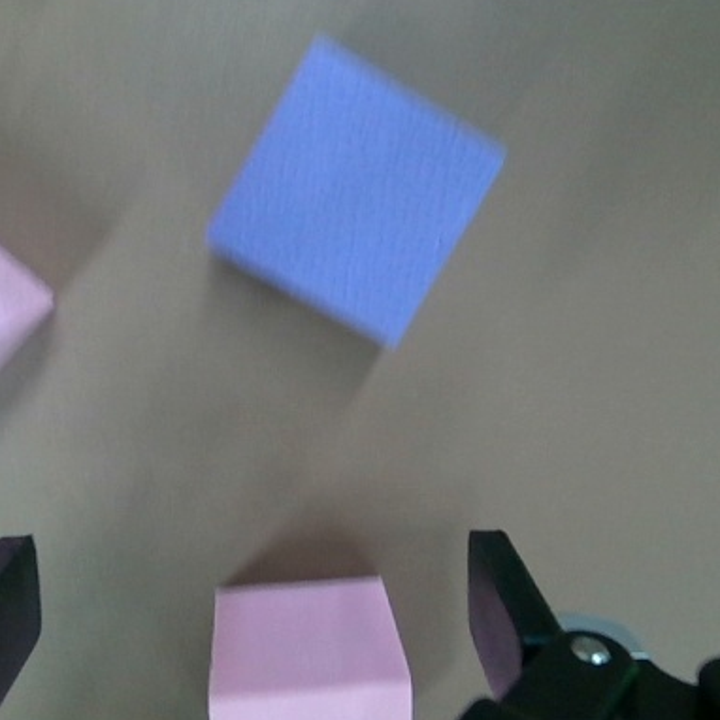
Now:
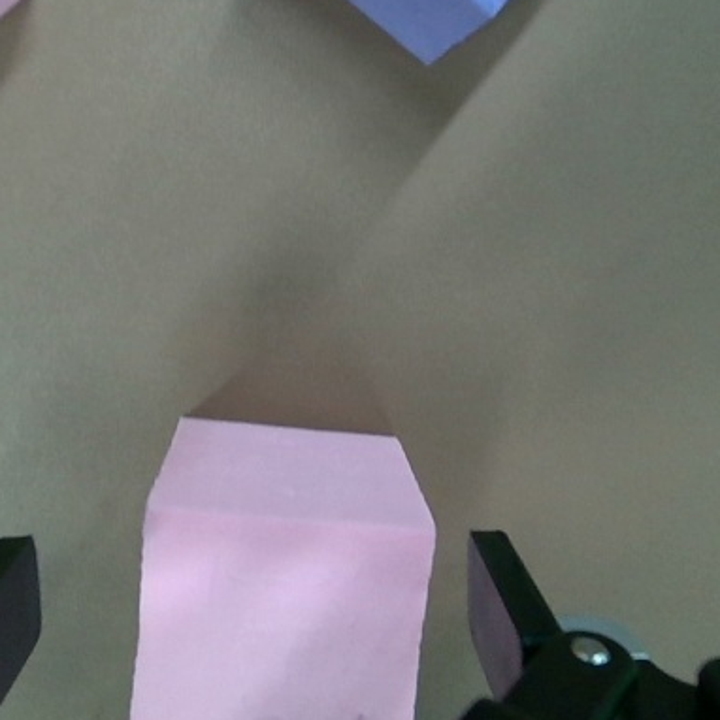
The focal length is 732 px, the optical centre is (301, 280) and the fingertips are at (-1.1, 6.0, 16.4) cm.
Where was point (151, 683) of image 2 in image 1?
out of view
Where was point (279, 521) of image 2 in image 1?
[303, 701]
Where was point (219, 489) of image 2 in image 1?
[255, 668]
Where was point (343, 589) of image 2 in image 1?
out of view
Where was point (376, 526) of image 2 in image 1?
[369, 686]
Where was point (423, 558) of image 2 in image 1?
[405, 707]
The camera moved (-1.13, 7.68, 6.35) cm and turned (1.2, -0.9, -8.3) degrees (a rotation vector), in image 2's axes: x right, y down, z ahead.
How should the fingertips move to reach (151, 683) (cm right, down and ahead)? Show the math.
Match in image 1: out of view, so can't triangulate
Depth ≈ 14.5 cm
Right of the camera = (x - centre x) × depth / focal length = (151 - 301) × 14.5 / 732 = -3.0 cm
Down from the camera = (y - centre y) × depth / focal length = (683 - 280) × 14.5 / 732 = 8.0 cm
Offset = (right, down, depth) - fingertips = (-3.0, 8.0, 14.5) - (-1.1, 6.0, 16.4) = (-1.9, 2.0, -1.9) cm
Between the fingers? no
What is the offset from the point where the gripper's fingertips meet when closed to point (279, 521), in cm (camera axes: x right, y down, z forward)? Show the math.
Match in image 1: (303, 701)
Lens distortion: small
Corrected for the turn = (303, 701) rotated by (-1.2, 0.9, 8.3) degrees = (252, 718)
Parallax in y = 718 - 521 = 197 px
Pixels from centre = 718 - 280 = 438 px
Depth = (focal length × move down - pixels from centre × move ahead) / parallax = (732 × 7.68 - 438 × 6.35) / 197 = (5621.76 - 2781.3) / 197 = 2840.46 / 197 = 14.4 cm
Right of the camera = (x - centre x) × depth / focal length = (279 - 301) × 14.4 / 732 = -0.4 cm
Down from the camera = (y - centre y) × depth / focal length = (521 - 280) × 14.4 / 732 = 4.7 cm
Offset = (right, down, depth) - fingertips = (-0.4, 4.7, 14.4) - (-1.1, 6.0, 16.4) = (0.7, -1.3, -2.0) cm
Between the fingers? maybe
